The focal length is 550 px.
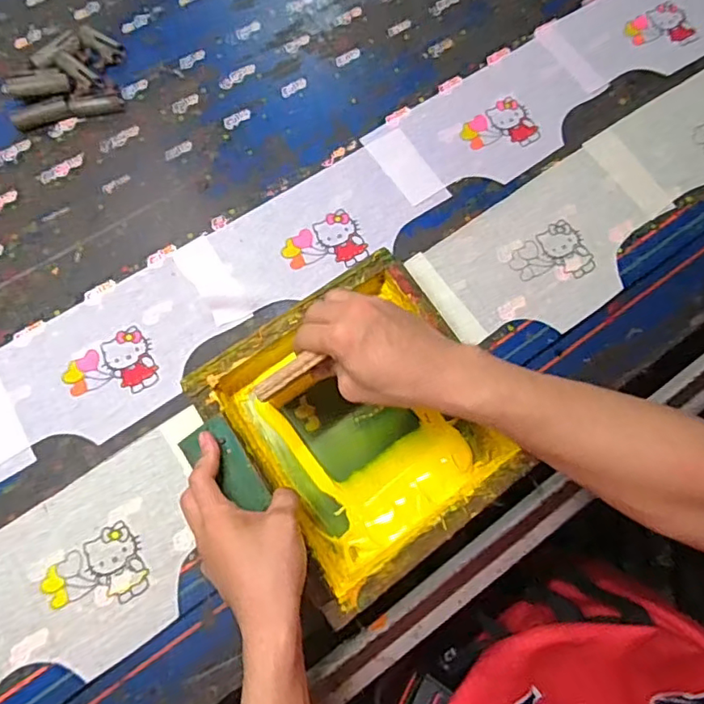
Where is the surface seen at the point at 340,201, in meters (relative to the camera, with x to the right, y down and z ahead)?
(-0.012, -0.164, 0.582)

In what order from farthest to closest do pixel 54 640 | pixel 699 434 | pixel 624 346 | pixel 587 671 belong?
pixel 624 346 → pixel 54 640 → pixel 587 671 → pixel 699 434

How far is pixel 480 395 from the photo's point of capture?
38.8cm

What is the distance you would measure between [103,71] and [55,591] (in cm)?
54.0

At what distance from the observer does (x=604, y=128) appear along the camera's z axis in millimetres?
591

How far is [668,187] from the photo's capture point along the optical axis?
1.901 feet

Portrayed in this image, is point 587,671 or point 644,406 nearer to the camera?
point 644,406

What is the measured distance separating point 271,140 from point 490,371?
0.370 metres

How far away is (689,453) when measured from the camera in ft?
1.160

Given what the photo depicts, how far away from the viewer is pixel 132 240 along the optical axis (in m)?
0.575

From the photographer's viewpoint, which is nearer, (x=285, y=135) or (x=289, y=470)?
(x=289, y=470)

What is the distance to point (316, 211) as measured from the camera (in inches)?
22.75

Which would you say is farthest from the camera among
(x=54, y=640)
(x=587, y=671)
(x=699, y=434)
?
(x=54, y=640)

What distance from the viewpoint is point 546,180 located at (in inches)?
22.82

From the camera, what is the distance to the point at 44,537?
0.511 metres

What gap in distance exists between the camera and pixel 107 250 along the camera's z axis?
57.3 cm

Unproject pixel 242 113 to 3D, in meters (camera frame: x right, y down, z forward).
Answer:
(-0.124, -0.271, 0.603)

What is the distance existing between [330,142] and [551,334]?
31.7 cm

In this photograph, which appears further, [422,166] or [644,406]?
[422,166]

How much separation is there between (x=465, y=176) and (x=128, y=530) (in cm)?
48.6

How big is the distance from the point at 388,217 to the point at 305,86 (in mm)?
192

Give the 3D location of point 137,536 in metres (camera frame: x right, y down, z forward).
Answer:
(-0.191, 0.163, 0.511)

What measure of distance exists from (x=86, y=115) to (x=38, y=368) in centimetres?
28.6
